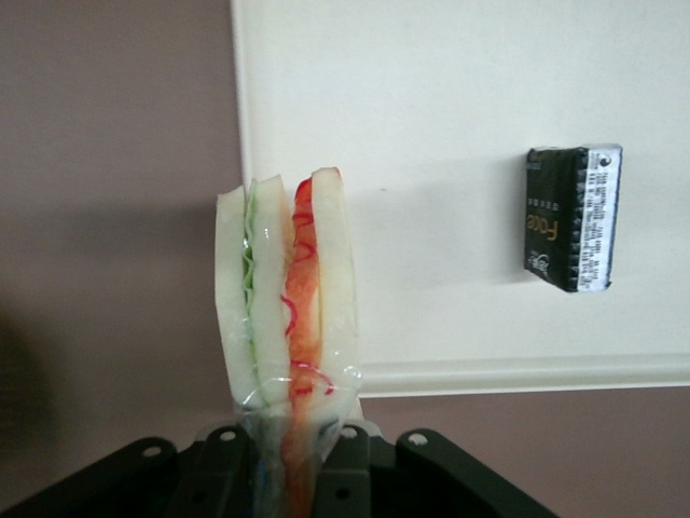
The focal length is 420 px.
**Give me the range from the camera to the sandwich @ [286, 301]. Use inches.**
I'd estimate 5 in.

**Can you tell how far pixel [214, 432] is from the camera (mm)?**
120 mm.

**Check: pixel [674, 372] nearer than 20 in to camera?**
yes

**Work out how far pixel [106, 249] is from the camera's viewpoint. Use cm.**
Roughly 26 cm.

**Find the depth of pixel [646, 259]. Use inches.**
11 in, roughly.

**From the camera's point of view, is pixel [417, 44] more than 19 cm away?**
yes

